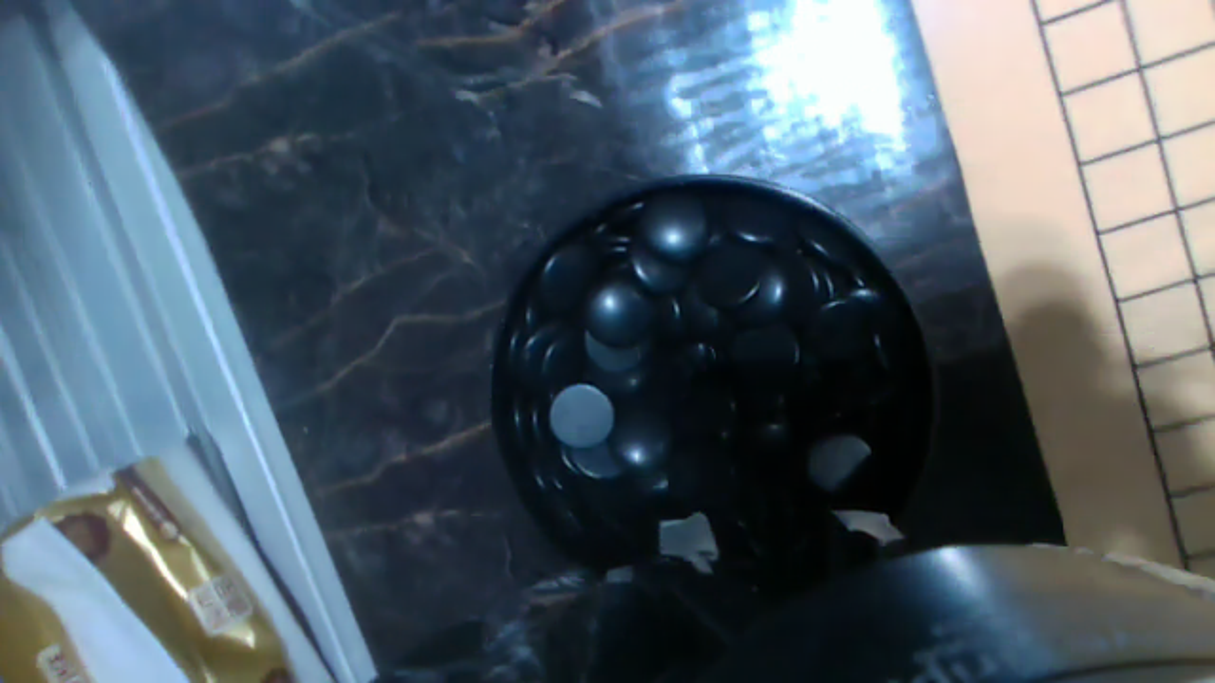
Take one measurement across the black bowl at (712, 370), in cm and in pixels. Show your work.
True span ≈ 12.5 cm
Edges: (495, 366), (931, 386)
Apparent span = √((931 − 495)² + (386 − 366)²) = 436 px
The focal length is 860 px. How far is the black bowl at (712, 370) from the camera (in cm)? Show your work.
Depth = focal length × true span / apparent span = 860 × 12.5 / 436 = 24.7 cm
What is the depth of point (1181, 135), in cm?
25.7
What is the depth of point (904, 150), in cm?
27.2
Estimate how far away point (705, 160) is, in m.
0.284
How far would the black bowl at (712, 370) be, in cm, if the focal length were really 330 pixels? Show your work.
Depth = focal length × true span / apparent span = 330 × 12.5 / 436 = 9.5 cm
